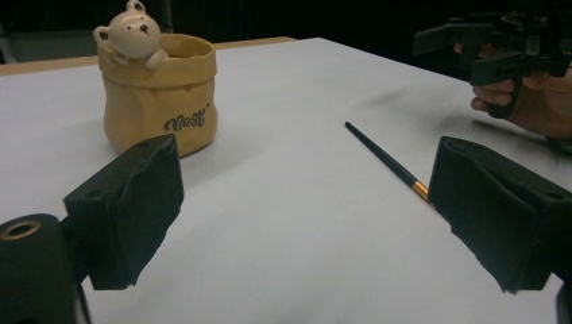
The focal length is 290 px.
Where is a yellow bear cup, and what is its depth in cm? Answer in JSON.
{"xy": [159, 95], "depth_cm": 19.1}
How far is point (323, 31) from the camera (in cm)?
123.9
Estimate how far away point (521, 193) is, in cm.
6.5
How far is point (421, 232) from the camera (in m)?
0.198
